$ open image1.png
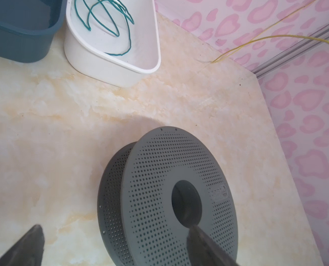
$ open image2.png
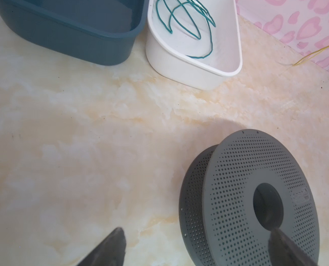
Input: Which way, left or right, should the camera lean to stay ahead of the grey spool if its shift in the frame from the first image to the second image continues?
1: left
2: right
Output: 2
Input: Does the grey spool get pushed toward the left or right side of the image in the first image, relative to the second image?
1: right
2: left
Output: 2
